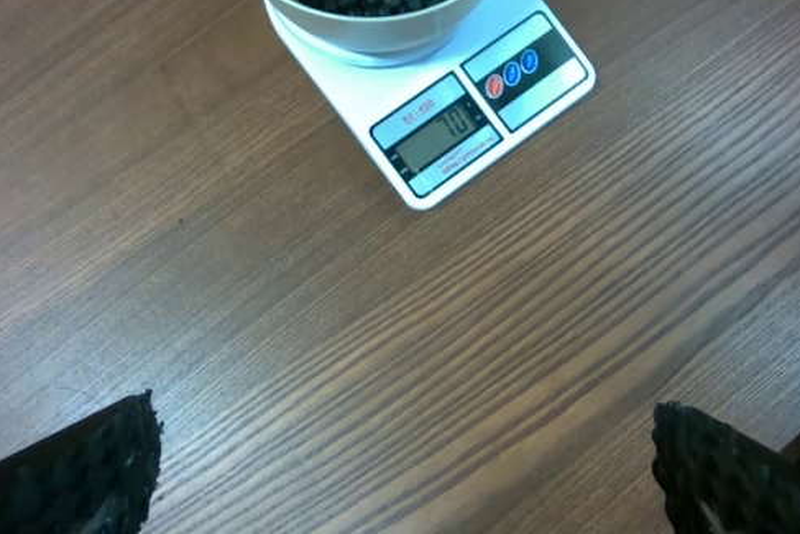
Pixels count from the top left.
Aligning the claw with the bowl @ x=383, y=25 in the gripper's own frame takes 2 centimetres to the left and 5 centimetres up.
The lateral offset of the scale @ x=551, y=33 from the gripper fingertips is 8 centimetres to the right.
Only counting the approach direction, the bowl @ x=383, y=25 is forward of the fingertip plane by 21 centimetres.
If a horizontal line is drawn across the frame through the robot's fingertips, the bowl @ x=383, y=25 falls above it.
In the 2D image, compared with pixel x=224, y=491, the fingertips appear higher.
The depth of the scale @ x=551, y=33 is 34 centimetres.
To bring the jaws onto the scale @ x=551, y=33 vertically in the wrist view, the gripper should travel 4 centimetres up.
